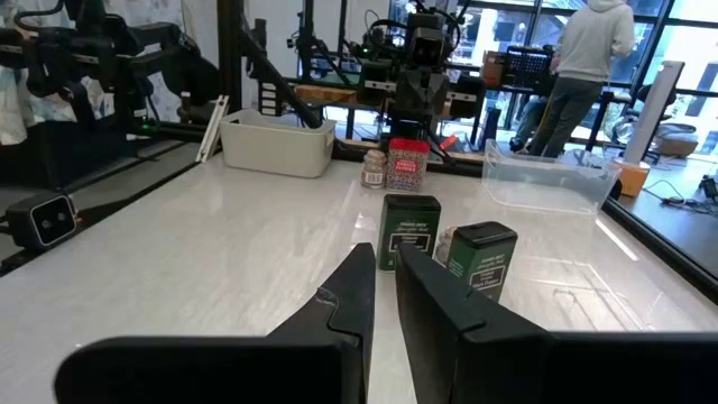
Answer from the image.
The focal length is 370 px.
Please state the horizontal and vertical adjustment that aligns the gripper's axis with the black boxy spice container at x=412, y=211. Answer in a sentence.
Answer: Move 4.8 centimeters right and 8.9 centimeters down.
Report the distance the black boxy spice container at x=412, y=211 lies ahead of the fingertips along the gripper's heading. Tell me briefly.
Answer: Around 25.9 centimeters to go.
